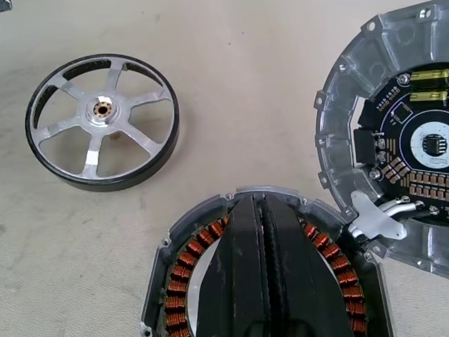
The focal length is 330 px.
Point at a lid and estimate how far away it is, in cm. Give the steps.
Pixel: (407, 176)
Opposite edges: (403, 8), (403, 261)
Apparent span = 261 - 8 = 253 px
True span ≈ 8.6 cm
Distance = focal length · true span / apparent span = 330 · 8.6 / 253 = 11.2 cm
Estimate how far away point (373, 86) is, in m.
0.117
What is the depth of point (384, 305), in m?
0.116
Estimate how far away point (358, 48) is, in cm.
11.7
